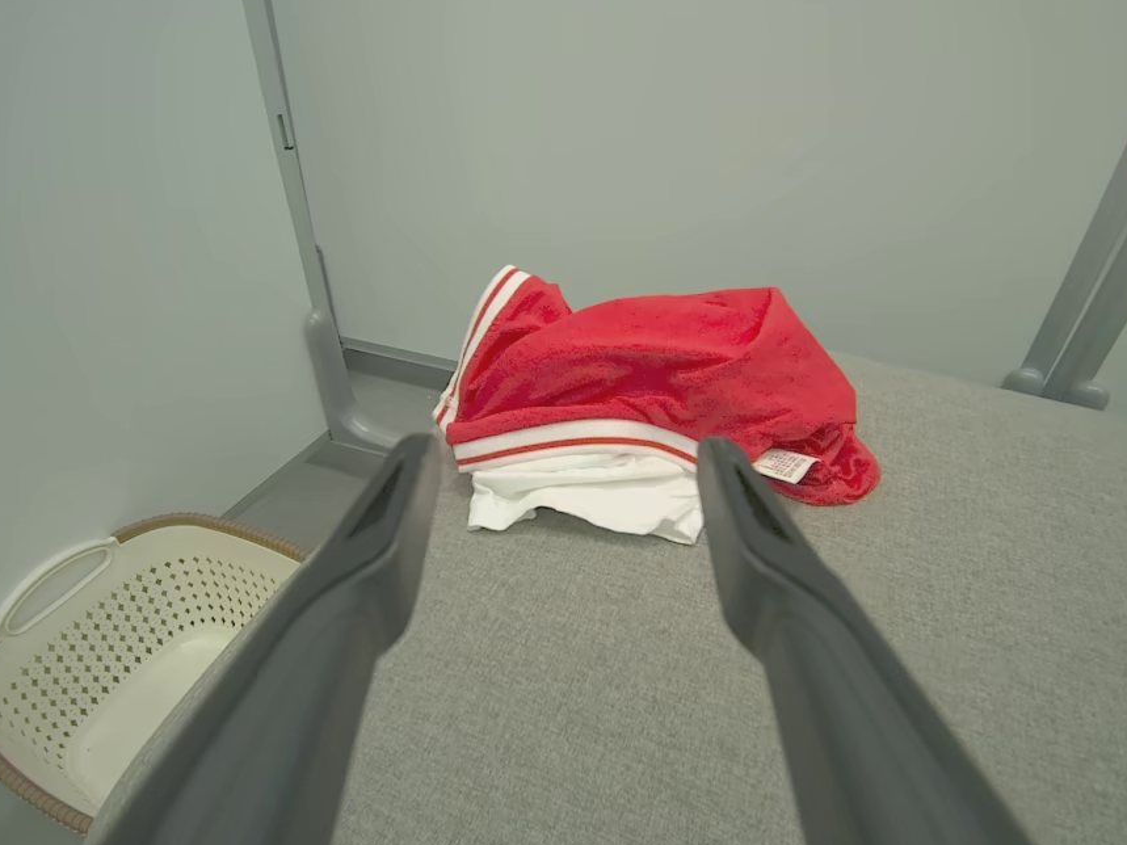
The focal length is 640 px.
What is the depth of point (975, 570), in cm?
30.5
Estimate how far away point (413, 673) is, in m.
0.27
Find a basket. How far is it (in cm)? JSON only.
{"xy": [122, 617], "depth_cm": 60.3}
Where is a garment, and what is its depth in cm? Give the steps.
Pixel: (588, 394)
Edges: (444, 393), (853, 423)
Size in the image = √((853 - 444)² + (423 - 393)²) = 410 px
True size ≈ 22.2 cm
Distance = focal length × true size / size in the image = 640 × 22.2 / 410 = 34.7 cm
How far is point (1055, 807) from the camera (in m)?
0.22
